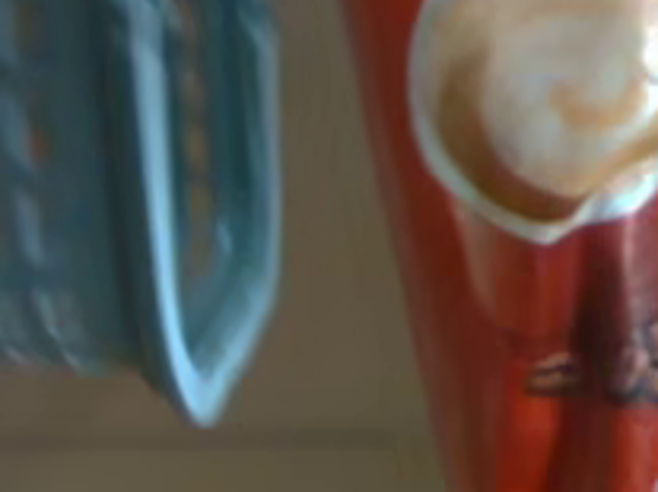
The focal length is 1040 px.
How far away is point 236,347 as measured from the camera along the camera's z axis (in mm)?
501

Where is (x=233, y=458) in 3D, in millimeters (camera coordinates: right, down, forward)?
(-75, 177, 885)

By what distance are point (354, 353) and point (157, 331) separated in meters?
0.473

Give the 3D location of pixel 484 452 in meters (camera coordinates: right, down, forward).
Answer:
(0.009, 0.012, 0.061)

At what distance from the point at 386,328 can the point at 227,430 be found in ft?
0.508

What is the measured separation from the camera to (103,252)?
40.6 centimetres

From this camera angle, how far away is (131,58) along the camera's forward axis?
38.1 centimetres

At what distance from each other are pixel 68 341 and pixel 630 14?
390 mm

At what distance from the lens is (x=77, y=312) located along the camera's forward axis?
416mm

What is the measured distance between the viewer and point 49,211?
1.339 ft

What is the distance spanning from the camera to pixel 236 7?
547mm

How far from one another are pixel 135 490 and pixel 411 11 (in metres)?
0.883

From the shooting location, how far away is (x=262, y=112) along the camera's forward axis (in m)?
0.564

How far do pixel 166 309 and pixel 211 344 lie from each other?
8.0 cm

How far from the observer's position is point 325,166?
84.8 cm

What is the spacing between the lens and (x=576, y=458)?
5.8cm

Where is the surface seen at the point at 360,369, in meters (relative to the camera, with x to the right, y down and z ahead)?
(0.028, 0.102, 0.866)
